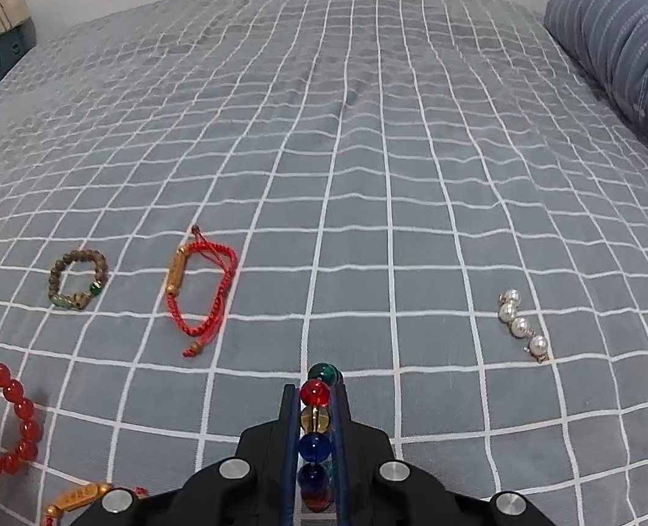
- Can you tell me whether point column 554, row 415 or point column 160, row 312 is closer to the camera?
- point column 554, row 415
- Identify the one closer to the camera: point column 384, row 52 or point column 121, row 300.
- point column 121, row 300
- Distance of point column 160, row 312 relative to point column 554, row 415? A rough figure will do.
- 0.24 m
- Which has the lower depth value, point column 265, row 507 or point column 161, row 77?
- point column 265, row 507
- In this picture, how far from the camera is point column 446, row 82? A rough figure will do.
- 0.48 m
